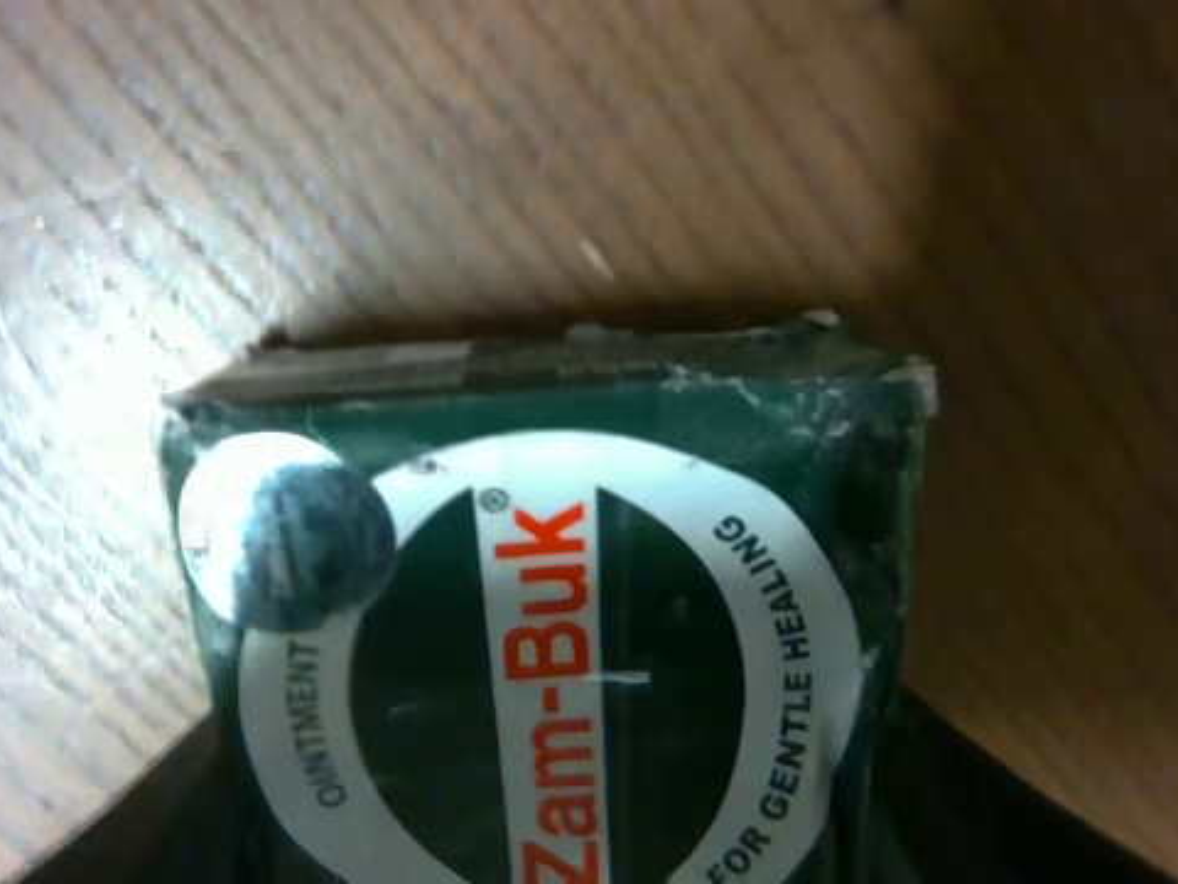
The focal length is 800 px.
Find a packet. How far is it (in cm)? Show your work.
Location: (560, 696)
Opposite edges: (192, 599), (906, 599)
Apparent size = 906 - 192 = 714 px
Actual size ≈ 5.9 cm
Depth = focal length * actual size / apparent size = 800 * 5.9 / 714 = 6.6 cm
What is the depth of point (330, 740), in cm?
6.9
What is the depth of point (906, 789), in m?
0.061
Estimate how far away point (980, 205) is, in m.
0.079
